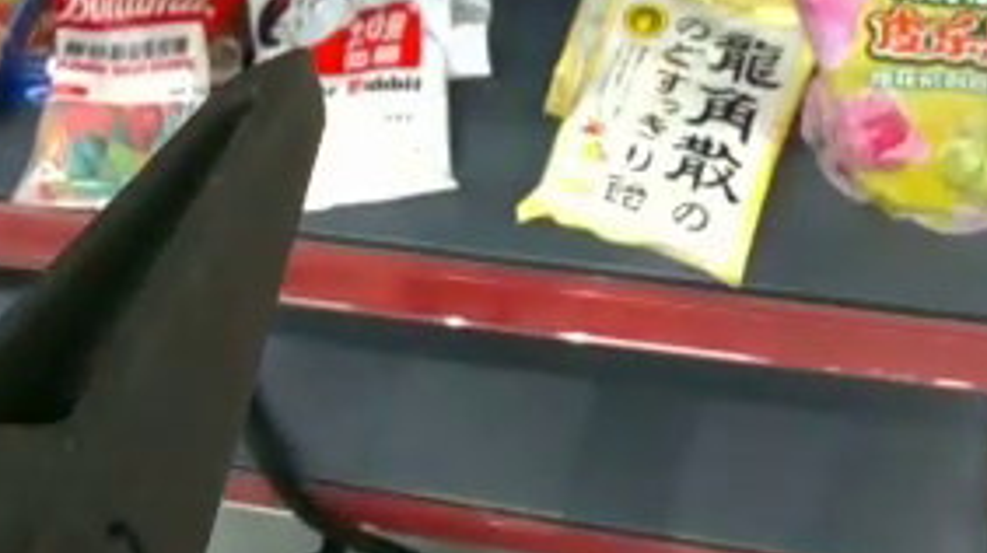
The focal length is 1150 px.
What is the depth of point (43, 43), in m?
0.74
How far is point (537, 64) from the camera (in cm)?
72.7
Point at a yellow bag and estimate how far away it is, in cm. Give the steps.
Location: (684, 110)
Edge pixels: (584, 89), (780, 154)
Span in the image = sqrt((780 - 584)^2 + (154 - 89)^2) = 206 px
Actual span: about 12.2 cm
Depth = focal length * actual span / span in the image = 1150 * 12.2 / 206 = 68.1 cm
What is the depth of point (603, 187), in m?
0.66
